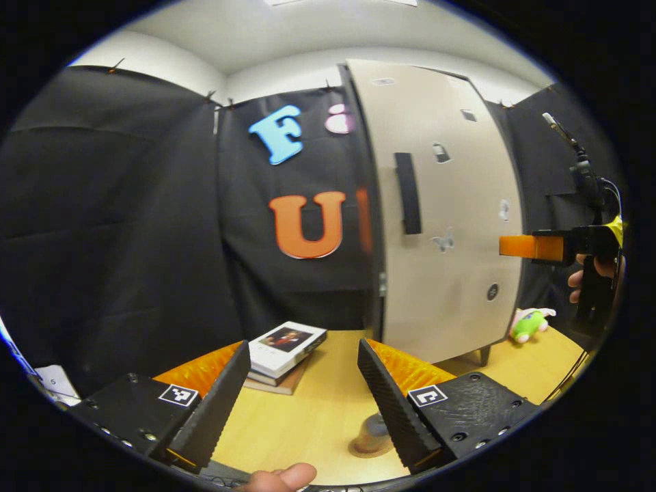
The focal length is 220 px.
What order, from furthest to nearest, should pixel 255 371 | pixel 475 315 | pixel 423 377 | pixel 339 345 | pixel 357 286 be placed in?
1. pixel 357 286
2. pixel 339 345
3. pixel 255 371
4. pixel 475 315
5. pixel 423 377

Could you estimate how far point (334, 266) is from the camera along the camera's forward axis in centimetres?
85.4

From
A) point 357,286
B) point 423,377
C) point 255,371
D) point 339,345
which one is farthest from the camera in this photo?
point 357,286

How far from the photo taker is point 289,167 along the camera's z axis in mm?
871

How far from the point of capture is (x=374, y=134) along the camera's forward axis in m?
0.360

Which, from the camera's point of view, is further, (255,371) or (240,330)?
(240,330)

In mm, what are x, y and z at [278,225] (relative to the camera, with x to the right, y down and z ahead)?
(-200, -97, 866)

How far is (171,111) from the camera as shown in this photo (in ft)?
1.854

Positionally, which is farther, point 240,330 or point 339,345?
point 240,330

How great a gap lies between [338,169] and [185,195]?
0.635 metres

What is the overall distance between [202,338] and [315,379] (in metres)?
0.514

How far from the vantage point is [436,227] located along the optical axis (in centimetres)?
36.8

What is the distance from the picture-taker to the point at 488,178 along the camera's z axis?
347 mm

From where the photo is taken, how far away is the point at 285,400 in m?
0.419

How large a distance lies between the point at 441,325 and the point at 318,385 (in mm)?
377

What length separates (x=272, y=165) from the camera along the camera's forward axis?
87.4cm

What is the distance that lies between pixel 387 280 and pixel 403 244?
0.080 meters

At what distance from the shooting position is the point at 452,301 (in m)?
0.382

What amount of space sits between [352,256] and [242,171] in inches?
25.26

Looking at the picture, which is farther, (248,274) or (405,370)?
(248,274)

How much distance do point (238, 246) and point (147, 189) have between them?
468 millimetres

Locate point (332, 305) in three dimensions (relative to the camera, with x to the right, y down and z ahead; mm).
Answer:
(21, 277, 863)

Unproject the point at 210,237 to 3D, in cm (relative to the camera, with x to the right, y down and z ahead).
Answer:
(-48.6, -4.2, 81.1)
